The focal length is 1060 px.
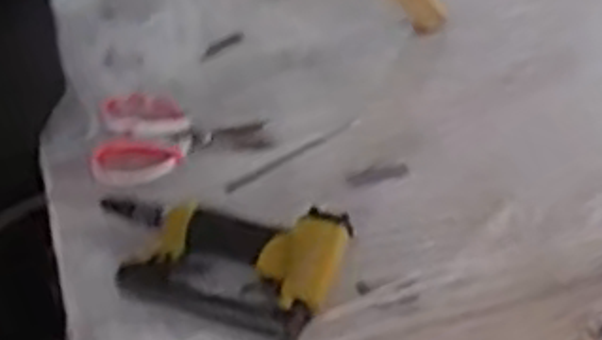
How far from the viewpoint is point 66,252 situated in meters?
1.017

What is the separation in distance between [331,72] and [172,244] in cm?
27.2

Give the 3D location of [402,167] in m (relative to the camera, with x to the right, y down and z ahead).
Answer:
(0.102, -0.003, 1.057)

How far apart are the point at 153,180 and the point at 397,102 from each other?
0.864ft

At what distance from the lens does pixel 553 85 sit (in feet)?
3.588

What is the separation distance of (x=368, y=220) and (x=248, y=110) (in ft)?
0.623

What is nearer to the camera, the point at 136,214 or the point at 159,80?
the point at 136,214

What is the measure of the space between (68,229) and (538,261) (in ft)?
1.474

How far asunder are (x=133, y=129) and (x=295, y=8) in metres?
0.238

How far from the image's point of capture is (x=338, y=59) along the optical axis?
45.35 inches

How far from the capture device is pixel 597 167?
1023 millimetres

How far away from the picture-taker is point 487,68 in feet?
3.664

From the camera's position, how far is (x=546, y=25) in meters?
1.152

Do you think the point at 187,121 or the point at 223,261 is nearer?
the point at 223,261

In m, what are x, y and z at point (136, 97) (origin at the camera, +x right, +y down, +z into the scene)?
(-0.175, -0.077, 1.125)

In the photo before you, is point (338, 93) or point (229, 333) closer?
point (229, 333)

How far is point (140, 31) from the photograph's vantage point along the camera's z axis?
3.807ft

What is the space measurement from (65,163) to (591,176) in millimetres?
535

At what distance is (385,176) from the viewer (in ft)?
3.460

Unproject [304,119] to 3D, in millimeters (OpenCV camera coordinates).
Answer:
(4, -52, 1096)

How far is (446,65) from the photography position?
3.684 feet
